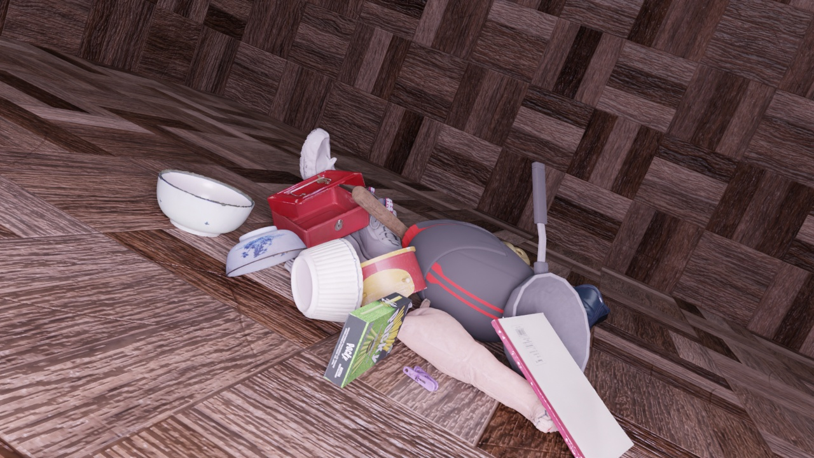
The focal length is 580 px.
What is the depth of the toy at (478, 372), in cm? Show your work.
Edges: (405, 317), (557, 428)
Physical span ≈ 25.8 cm
Span in pixels = sqrt((557 - 405)^2 + (428 - 317)^2) = 188 px
Distance = focal length * physical span / span in pixels = 580 * 25.8 / 188 = 79.6 cm
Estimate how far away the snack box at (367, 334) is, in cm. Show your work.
Edges: (385, 296), (343, 387)
Physical span ≈ 12.0 cm
Span in pixels = sqrt((385 - 343)^2 + (387 - 296)^2) = 100 px
Distance = focal length * physical span / span in pixels = 580 * 12.0 / 100 = 69.6 cm
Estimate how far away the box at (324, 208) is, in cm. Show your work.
Edges: (271, 214), (364, 185)
Physical span ≈ 18.6 cm
Span in pixels = sqrt((364 - 271)^2 + (214 - 185)^2) = 97 px
Distance = focal length * physical span / span in pixels = 580 * 18.6 / 97 = 111.2 cm
